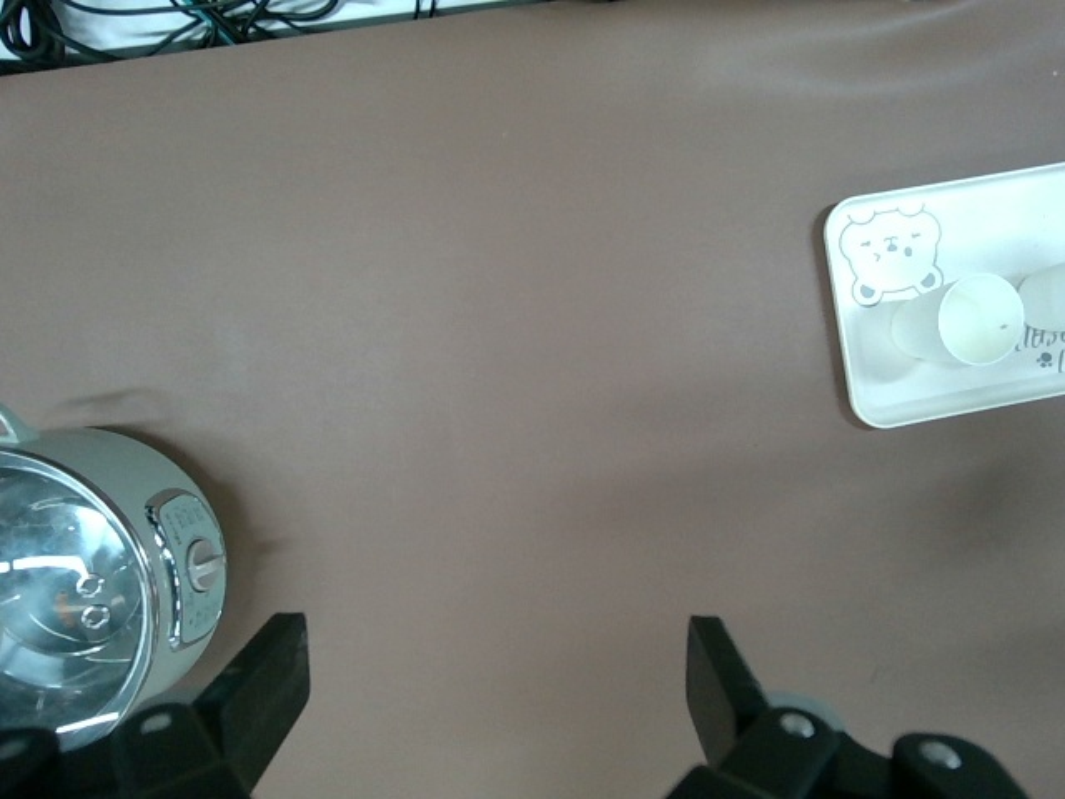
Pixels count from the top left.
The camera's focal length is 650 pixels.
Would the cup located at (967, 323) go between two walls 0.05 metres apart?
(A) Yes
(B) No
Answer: B
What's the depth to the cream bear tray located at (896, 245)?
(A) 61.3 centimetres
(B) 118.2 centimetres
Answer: A
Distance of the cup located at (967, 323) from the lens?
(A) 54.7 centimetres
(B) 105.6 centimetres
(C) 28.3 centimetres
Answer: A
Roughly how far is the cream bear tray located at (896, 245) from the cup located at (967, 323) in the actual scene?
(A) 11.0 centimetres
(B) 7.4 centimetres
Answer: A
